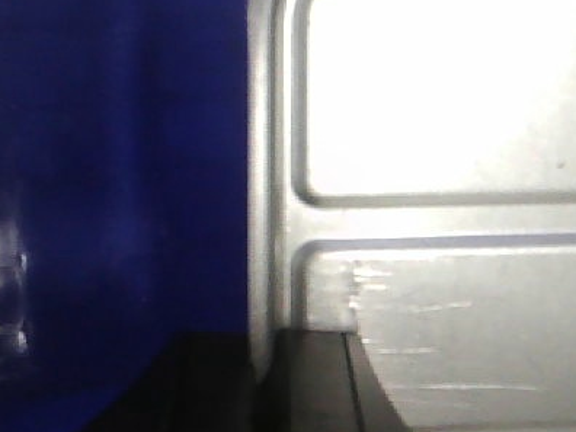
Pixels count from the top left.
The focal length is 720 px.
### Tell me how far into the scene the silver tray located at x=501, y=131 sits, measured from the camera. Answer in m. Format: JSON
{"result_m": 0.121}

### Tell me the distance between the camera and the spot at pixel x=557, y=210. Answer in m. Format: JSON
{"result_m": 0.125}

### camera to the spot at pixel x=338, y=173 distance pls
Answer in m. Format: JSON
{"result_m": 0.118}

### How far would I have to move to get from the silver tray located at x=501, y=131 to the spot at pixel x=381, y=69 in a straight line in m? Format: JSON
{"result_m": 0.023}

